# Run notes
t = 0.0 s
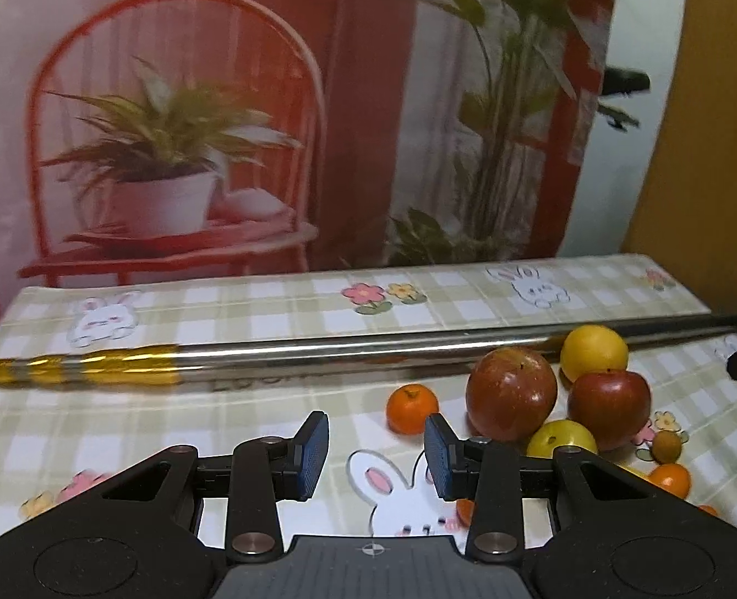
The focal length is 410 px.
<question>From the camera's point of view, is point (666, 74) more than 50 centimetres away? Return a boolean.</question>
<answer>True</answer>
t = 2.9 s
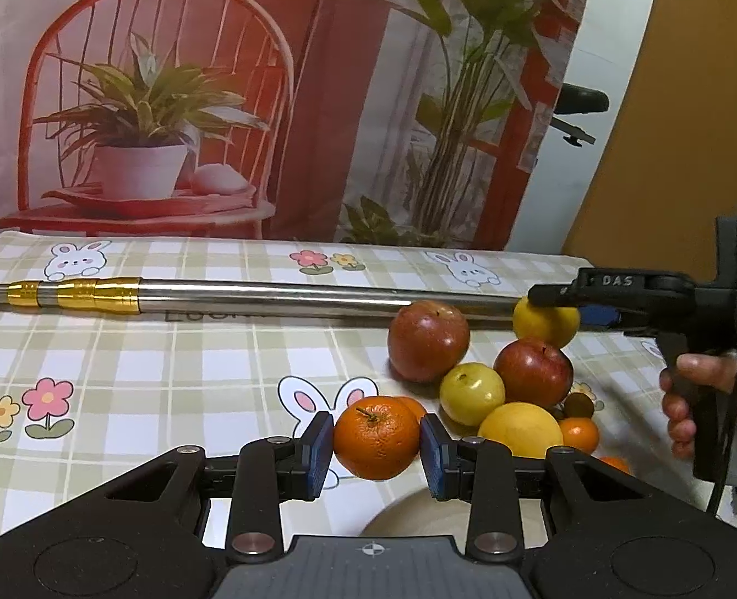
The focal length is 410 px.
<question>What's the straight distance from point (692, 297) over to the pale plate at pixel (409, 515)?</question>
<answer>23 centimetres</answer>
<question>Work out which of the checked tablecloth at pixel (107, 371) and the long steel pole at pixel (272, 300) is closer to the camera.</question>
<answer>The checked tablecloth</answer>
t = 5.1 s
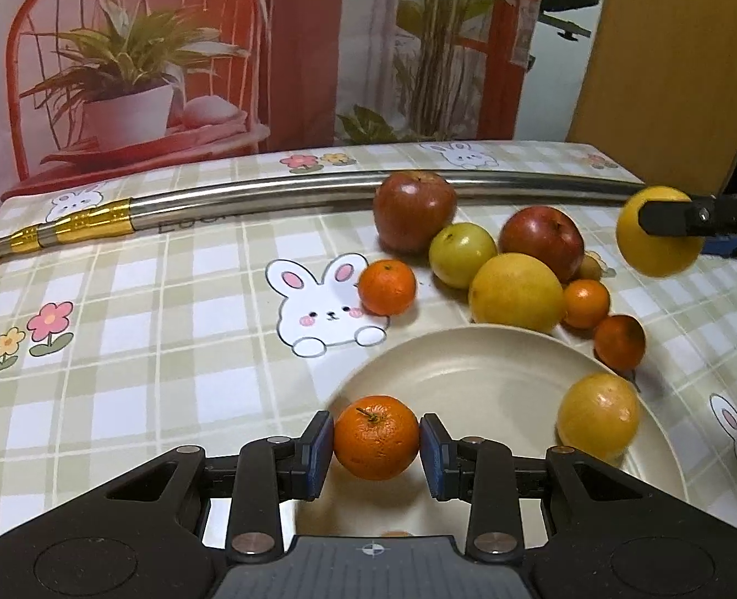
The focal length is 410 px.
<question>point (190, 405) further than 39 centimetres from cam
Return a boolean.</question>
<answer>False</answer>
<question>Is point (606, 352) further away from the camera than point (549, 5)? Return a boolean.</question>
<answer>False</answer>
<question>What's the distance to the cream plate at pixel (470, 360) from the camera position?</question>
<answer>23 centimetres</answer>
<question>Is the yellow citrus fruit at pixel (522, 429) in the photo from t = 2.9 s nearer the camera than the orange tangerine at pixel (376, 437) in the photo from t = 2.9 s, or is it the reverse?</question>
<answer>The orange tangerine</answer>
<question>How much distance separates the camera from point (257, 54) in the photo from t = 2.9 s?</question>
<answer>49 centimetres</answer>
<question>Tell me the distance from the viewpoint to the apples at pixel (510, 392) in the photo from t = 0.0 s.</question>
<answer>24 centimetres</answer>
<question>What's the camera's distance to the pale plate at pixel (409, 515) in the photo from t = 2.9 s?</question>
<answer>20 centimetres</answer>
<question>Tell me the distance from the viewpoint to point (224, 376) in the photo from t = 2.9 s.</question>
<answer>28 centimetres</answer>
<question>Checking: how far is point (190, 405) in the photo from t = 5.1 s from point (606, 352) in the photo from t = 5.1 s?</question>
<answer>26 centimetres</answer>
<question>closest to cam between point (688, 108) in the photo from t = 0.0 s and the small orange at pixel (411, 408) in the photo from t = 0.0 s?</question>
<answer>The small orange at pixel (411, 408) in the photo from t = 0.0 s</answer>
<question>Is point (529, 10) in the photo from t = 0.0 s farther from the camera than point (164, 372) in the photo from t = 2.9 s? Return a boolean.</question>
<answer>True</answer>
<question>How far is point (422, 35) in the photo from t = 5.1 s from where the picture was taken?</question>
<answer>59 centimetres</answer>
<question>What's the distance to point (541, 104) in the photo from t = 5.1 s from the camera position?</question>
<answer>98 centimetres</answer>
